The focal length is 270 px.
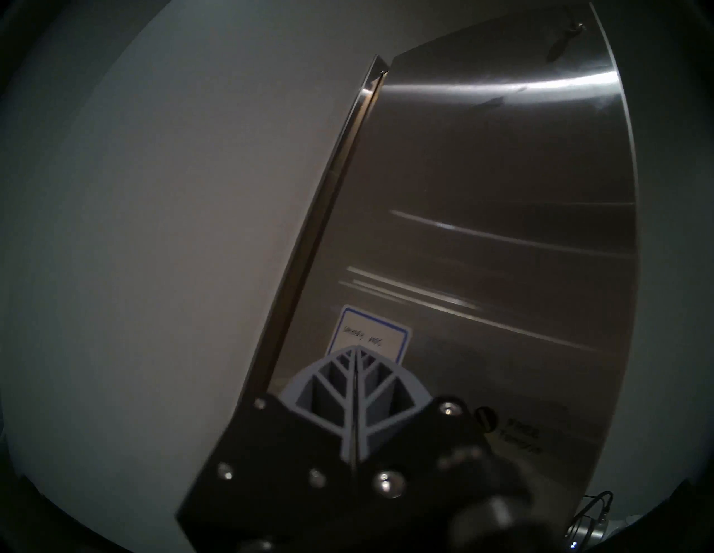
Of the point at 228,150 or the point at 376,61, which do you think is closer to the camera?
the point at 228,150

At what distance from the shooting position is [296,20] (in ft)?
0.88

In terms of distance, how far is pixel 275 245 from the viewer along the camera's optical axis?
0.30 meters

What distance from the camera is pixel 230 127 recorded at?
0.804 feet

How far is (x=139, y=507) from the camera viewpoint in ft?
0.81

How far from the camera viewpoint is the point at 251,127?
0.26m

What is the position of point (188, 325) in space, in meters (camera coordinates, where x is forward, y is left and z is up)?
(0.267, 0.175, -0.050)

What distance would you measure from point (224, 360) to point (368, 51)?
0.47m

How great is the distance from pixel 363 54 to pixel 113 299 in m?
0.43

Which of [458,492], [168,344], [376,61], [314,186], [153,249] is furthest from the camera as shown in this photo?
[376,61]

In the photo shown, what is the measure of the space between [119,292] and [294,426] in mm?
232

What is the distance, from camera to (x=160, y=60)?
0.603 feet

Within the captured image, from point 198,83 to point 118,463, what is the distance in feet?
1.35

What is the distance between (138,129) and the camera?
0.615ft

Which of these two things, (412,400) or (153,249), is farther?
(153,249)

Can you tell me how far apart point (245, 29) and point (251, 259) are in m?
0.24

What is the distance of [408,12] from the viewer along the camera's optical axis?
42.2cm

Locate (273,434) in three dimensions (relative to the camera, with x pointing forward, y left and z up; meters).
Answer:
(0.068, 0.022, -0.041)

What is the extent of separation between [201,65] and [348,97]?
0.640 ft

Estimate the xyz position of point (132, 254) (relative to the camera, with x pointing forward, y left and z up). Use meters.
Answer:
(0.203, 0.188, 0.020)

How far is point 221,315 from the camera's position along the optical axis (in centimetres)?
28.7

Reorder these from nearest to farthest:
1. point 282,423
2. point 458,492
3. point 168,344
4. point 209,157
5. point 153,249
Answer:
point 458,492
point 282,423
point 153,249
point 209,157
point 168,344

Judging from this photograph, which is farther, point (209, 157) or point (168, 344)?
point (168, 344)
